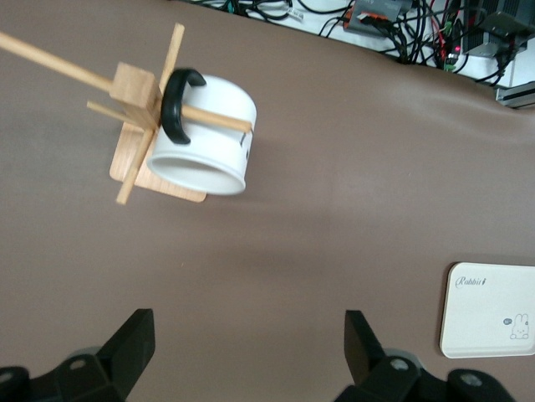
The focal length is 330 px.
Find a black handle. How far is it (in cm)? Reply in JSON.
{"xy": [180, 77], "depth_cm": 25.0}
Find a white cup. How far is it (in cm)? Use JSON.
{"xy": [216, 155], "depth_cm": 27.8}
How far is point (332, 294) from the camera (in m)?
0.65
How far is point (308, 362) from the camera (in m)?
0.65
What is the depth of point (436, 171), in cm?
70.3
